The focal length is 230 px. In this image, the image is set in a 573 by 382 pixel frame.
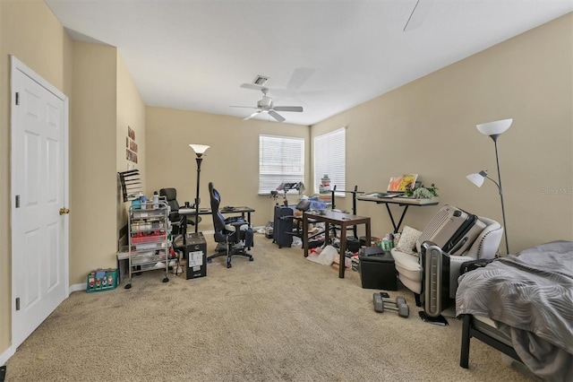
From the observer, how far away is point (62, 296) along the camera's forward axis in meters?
2.37

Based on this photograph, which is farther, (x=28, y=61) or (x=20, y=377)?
(x=28, y=61)

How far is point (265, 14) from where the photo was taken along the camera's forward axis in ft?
7.23

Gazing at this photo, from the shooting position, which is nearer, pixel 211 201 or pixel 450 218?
pixel 450 218

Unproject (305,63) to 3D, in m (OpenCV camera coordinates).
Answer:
(0.26, -1.70, 3.11)

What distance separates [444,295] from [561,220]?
4.87 ft

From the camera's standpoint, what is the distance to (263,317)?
6.93 ft

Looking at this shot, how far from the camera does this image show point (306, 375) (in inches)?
58.1

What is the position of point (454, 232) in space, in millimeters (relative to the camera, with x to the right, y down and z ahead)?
(1638, 406, 2271)

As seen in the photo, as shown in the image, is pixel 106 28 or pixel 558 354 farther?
pixel 106 28

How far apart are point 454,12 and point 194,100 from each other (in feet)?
13.4

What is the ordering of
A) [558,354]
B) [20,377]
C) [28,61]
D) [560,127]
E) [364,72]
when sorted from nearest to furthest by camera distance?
[558,354] < [20,377] < [28,61] < [560,127] < [364,72]

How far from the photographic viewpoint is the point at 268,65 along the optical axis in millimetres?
3154

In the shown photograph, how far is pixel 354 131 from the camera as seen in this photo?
16.0ft

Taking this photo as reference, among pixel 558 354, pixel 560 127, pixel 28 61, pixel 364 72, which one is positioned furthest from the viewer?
pixel 364 72

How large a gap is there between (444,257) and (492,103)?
2.10 metres

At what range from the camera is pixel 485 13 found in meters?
2.19

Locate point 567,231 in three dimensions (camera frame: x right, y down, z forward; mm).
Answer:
(2704, 392, 2242)

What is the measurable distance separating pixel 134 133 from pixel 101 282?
228 cm

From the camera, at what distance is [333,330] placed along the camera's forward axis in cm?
194

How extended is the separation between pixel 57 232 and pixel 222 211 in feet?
7.12

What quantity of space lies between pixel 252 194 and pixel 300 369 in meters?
4.51

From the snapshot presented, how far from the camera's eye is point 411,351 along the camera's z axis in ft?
5.54
